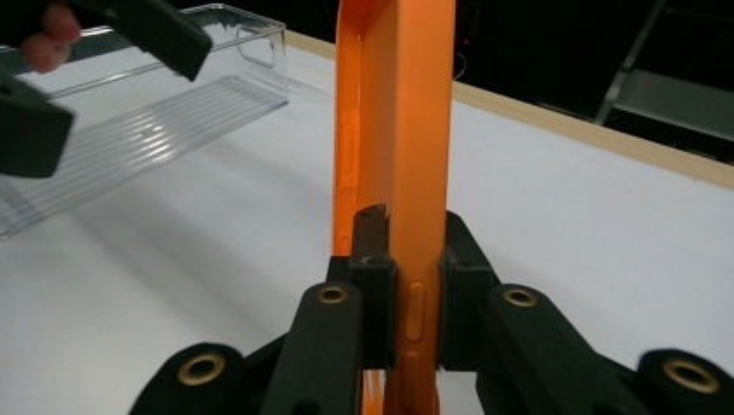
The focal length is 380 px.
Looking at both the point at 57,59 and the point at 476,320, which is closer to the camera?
the point at 476,320

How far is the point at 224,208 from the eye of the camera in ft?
0.849

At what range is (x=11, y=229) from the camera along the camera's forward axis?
0.765 ft

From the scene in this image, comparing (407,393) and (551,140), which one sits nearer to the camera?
(407,393)

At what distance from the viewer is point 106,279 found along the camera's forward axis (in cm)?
21.1

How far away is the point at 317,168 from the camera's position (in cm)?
29.8

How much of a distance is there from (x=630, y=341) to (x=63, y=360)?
28.1cm

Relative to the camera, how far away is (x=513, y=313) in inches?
2.46

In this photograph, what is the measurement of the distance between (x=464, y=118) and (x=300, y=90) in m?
0.174

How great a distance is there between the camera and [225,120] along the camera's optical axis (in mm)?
343

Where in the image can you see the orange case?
[393,173]

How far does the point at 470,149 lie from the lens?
328 mm

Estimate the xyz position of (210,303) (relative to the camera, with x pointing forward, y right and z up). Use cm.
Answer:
(20.2, -8.4, -5.2)

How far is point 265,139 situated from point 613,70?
4.580 feet

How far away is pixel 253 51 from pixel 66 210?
0.662 feet

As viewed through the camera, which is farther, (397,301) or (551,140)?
(551,140)

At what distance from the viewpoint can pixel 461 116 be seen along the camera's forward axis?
373 millimetres

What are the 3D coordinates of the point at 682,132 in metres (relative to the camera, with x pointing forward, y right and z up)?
(1.492, 1.262, 0.300)
